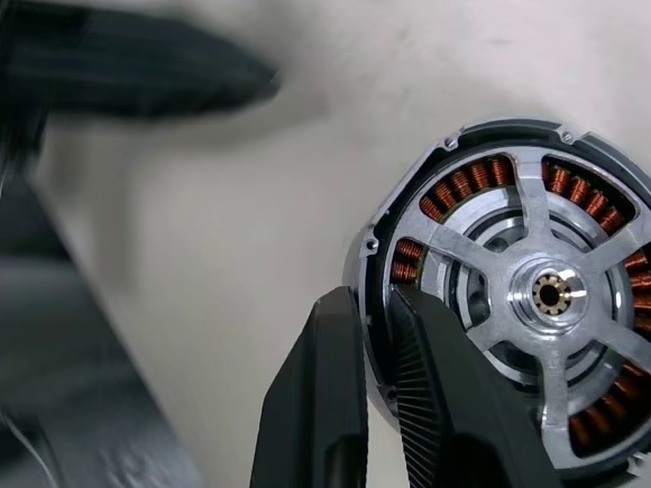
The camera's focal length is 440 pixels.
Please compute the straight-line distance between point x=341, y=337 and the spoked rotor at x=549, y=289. Roughly 5.3 cm.
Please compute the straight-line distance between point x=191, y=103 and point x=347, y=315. Roughly 8.0 cm.
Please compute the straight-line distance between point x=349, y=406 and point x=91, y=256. Roughly 12.9 cm.
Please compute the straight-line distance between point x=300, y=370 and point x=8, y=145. Roughly 10.4 cm.
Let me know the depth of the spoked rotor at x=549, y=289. 9.8 cm.
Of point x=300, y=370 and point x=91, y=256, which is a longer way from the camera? Point x=91, y=256, by depth.
